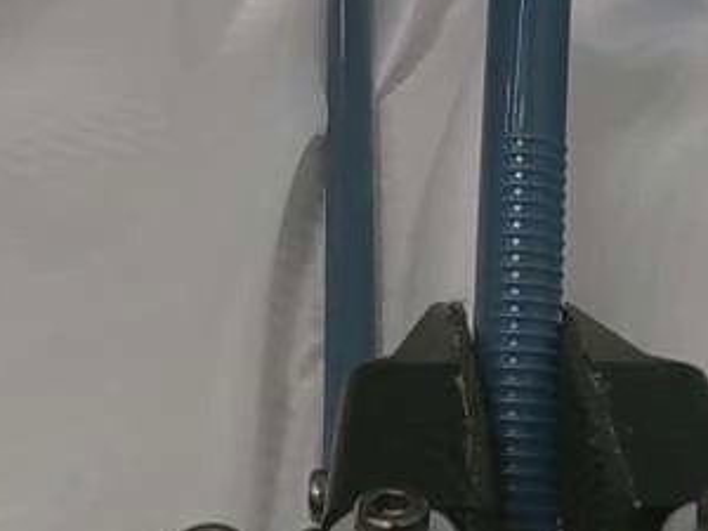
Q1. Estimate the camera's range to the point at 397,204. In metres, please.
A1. 0.201 m.

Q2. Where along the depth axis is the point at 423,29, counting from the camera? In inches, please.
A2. 8.5 in.

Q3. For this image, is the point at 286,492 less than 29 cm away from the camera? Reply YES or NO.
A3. YES.

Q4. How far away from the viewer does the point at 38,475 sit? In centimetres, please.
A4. 17.1 cm.

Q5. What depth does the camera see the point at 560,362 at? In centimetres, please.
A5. 15.2 cm.

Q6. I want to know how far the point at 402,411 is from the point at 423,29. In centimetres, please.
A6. 12.0 cm.

